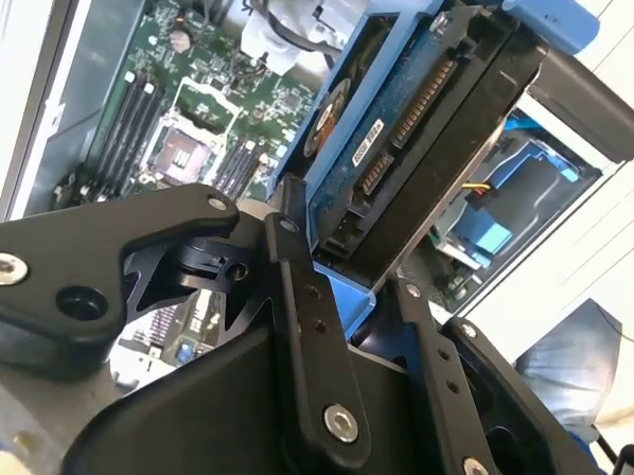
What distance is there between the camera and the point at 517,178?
1.393 ft

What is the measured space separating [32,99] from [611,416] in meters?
2.880

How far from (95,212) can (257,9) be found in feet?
0.995

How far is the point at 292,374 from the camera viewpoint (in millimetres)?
71

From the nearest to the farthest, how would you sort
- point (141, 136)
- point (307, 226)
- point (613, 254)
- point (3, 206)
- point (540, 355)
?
point (307, 226)
point (3, 206)
point (141, 136)
point (613, 254)
point (540, 355)

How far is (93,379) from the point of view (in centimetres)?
6.6

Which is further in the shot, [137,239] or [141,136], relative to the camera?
[141,136]

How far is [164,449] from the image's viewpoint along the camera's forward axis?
5.7cm

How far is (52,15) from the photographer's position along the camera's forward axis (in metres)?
0.278

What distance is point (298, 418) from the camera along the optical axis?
64mm

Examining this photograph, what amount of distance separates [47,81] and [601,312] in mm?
1165

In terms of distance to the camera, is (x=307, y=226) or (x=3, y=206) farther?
(x=3, y=206)

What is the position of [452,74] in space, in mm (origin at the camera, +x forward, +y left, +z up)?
(108, -35, 42)

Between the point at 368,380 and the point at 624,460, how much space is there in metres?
1.377

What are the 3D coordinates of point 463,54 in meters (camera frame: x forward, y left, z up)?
(0.106, -0.038, 0.047)

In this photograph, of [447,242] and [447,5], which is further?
[447,242]

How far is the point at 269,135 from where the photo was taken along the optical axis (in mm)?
472

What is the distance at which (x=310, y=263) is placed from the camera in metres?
0.103

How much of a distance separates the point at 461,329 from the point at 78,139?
448mm

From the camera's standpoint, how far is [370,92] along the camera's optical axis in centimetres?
13.9

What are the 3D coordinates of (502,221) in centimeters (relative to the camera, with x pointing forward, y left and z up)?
(40.7, -18.0, 1.6)

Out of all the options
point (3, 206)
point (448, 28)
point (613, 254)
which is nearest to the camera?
point (448, 28)

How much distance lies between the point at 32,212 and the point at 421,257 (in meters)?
0.406
